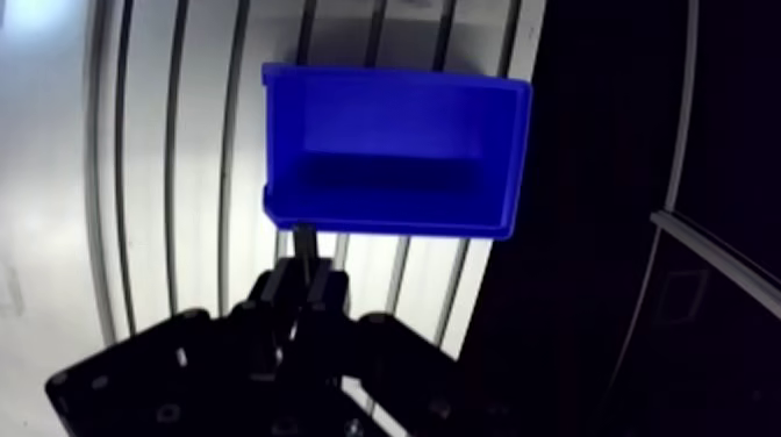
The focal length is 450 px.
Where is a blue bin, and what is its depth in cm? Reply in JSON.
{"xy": [396, 143], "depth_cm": 33.1}
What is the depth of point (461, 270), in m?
0.379
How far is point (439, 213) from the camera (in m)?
0.301
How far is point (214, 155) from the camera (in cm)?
32.7
